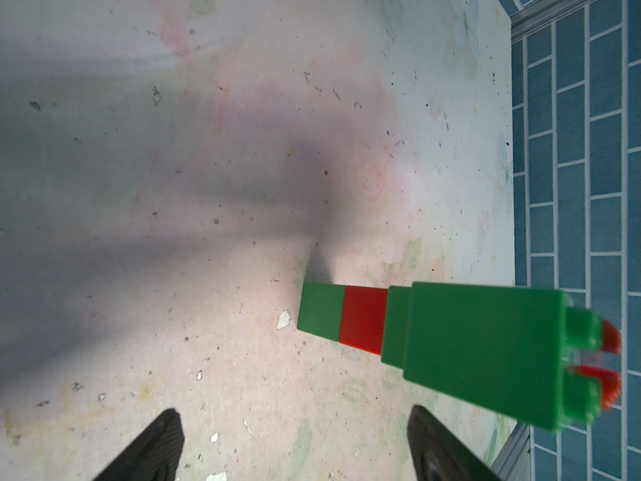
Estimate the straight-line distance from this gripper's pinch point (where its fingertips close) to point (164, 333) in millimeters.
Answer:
76

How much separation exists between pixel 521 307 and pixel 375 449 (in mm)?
211

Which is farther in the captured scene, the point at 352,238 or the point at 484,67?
the point at 484,67

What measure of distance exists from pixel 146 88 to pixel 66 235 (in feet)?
0.238

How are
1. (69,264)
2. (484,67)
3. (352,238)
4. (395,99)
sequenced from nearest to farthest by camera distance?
(69,264)
(352,238)
(395,99)
(484,67)

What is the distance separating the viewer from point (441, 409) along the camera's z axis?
32.1 cm

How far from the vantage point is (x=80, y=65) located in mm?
108

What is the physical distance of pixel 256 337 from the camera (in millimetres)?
158

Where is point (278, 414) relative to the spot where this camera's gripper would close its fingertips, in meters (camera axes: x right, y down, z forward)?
(-0.018, 0.049, 0.075)

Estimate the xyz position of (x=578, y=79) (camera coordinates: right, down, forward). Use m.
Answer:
(0.456, -0.268, 0.553)

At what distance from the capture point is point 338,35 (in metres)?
0.219

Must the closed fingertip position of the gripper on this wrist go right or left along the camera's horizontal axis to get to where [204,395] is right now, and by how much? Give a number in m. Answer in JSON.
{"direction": "left", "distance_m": 0.053}

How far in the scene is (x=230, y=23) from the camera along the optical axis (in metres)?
0.156

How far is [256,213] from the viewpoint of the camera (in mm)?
162

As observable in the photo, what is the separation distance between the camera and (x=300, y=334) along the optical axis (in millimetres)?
182

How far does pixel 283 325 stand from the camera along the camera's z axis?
0.173 metres

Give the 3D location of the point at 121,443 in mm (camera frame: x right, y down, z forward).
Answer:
(-90, 86, 108)

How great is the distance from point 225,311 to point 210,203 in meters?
0.057

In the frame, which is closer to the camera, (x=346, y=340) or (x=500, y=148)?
(x=346, y=340)

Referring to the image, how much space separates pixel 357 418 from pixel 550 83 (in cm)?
68.0

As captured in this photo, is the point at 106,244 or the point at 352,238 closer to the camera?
the point at 106,244

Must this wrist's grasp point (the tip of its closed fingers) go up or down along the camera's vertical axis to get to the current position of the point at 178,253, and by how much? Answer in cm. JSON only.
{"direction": "up", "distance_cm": 5.0}

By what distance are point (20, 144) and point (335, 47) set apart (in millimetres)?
203

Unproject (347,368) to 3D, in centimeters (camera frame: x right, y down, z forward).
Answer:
(2.0, 9.6, 21.3)

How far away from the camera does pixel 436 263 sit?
0.320m

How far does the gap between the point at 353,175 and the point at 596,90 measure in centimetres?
57.7

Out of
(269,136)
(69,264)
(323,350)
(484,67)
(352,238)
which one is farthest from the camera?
(484,67)
